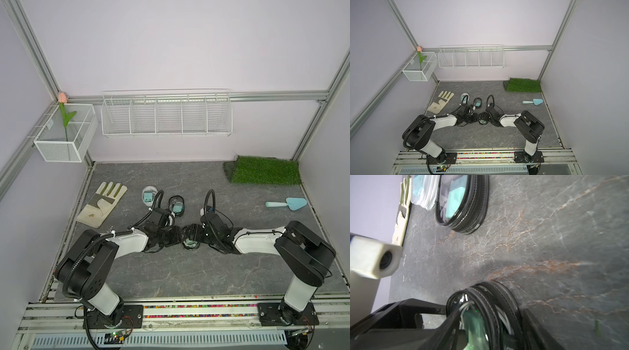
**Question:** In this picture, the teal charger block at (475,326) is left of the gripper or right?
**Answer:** Left

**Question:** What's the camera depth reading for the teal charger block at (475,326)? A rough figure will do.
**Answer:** 0.09 meters

